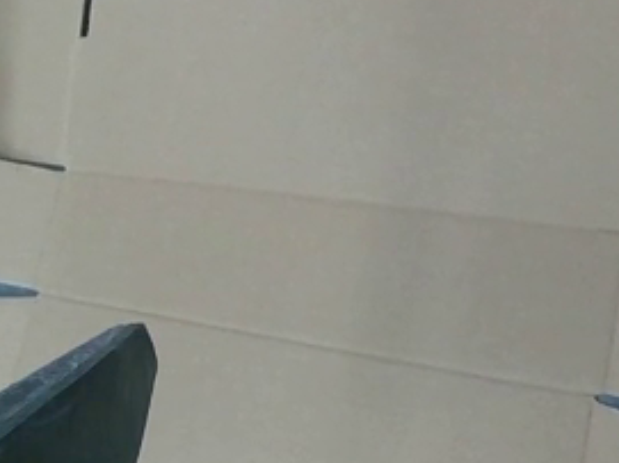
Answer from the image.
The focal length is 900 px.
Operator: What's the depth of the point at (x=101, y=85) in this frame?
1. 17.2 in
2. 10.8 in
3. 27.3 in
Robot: 1
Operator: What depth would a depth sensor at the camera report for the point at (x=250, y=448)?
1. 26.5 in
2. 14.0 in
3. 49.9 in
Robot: 2
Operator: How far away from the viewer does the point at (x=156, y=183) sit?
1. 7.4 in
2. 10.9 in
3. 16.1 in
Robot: 3
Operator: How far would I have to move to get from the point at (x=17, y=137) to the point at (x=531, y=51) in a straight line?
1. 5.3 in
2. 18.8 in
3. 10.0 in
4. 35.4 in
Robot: 3
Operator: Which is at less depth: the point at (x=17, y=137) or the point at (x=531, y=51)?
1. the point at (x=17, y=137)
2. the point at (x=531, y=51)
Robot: 2
